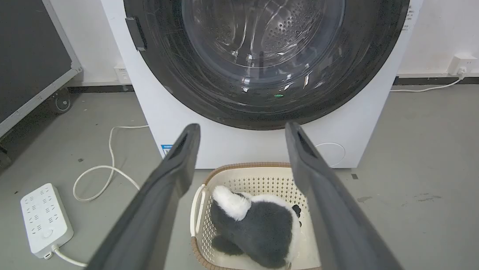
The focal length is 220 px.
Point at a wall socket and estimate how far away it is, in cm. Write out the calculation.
Pixel: (462, 63)
Endpoints: (456, 75), (467, 53)
Size in the image = sqrt((467 - 456)^2 + (75 - 53)^2) = 25 px
Physical size ≈ 11.5 cm
Depth = focal length * physical size / size in the image = 220 * 11.5 / 25 = 101.2 cm
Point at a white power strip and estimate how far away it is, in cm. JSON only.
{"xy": [49, 231], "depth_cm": 55.8}
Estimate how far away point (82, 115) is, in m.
1.04
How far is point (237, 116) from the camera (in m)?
0.49
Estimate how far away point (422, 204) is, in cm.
59.1
